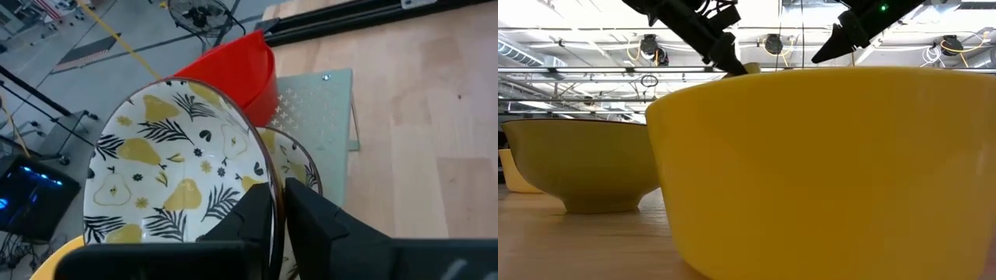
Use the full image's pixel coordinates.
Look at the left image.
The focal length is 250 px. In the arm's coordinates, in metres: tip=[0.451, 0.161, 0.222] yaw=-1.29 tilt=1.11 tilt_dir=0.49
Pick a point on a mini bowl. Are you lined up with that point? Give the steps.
Mini bowl: pixel (168, 171)
Going straight down, the gripper lands at: (274, 186)
Gap right in the picture ≈ -0.072 m
Gap up in the picture ≈ 0.034 m
Picture right, in the arm's axes = (cos(yaw), sin(yaw)) = (cos(-1.29), sin(-1.29)) = (0.277, -0.961)
Picture up, in the arm's axes = (-sin(yaw), cos(yaw)) = (0.961, 0.277)
Move = gap right × picture right + gap up × picture up = -0.072 × (0.277, -0.961) + 0.034 × (0.961, 0.277) = (0.013, 0.079) m
New position = tip + move = (0.451, 0.161) + (0.013, 0.079) = (0.464, 0.240) m
Distance to move = √(0.013² + 0.079²) = 0.080 m
Lined up (within 0.02 m)? 0.080 ≥ 0.02, so no
